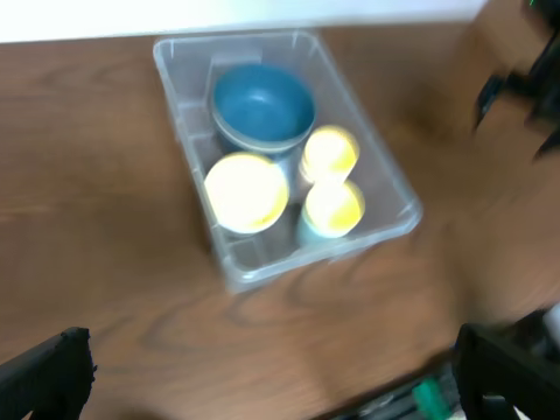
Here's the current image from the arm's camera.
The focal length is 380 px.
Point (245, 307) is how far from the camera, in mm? Around 542 mm.
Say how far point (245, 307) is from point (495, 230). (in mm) 505 mm
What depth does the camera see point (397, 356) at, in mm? Maybe 567 mm.
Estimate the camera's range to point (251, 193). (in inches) The depth is 22.3 in.
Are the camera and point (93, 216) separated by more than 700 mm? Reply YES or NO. NO
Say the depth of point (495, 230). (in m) I'd estimate 0.730 m.
